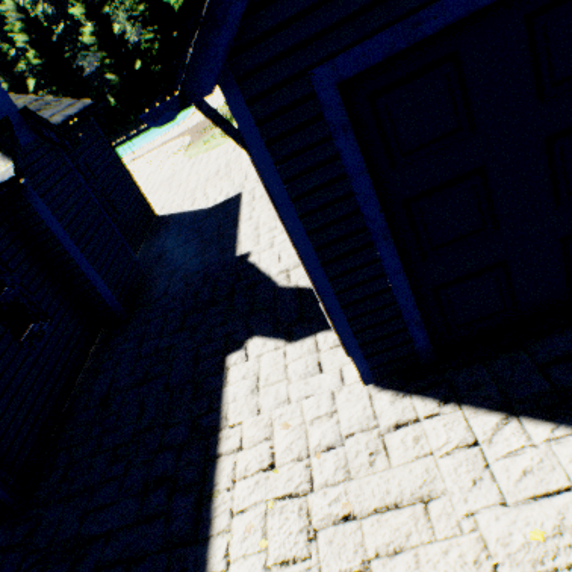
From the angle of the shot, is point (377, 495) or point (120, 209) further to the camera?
point (120, 209)

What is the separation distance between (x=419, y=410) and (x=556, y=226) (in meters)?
1.99

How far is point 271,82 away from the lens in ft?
12.1

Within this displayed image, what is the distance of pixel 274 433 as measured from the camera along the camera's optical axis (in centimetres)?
510

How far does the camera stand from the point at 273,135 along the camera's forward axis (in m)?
3.86

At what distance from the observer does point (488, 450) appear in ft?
13.1

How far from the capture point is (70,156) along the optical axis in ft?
36.8

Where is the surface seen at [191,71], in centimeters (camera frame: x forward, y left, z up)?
(313, 61, 133)

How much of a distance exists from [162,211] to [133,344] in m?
7.48

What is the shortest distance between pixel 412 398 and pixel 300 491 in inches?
55.0

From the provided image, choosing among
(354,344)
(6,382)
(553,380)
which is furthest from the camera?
(6,382)

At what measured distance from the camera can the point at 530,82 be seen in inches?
152

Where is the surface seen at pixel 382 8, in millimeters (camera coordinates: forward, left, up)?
(3506, -627, 1854)

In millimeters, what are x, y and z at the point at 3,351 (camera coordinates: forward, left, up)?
(6799, 4202, -986)

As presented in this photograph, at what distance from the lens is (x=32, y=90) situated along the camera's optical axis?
45591 mm

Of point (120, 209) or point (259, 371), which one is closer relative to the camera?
point (259, 371)

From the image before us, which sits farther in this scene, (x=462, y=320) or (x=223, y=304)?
(x=223, y=304)

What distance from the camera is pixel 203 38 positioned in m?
3.05

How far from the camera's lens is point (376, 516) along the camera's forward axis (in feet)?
12.7

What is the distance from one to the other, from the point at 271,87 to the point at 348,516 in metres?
3.45

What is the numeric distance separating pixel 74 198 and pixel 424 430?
7990 millimetres

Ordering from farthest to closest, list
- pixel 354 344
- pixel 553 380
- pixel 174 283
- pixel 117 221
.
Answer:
1. pixel 117 221
2. pixel 174 283
3. pixel 354 344
4. pixel 553 380

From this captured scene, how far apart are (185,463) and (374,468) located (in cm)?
221
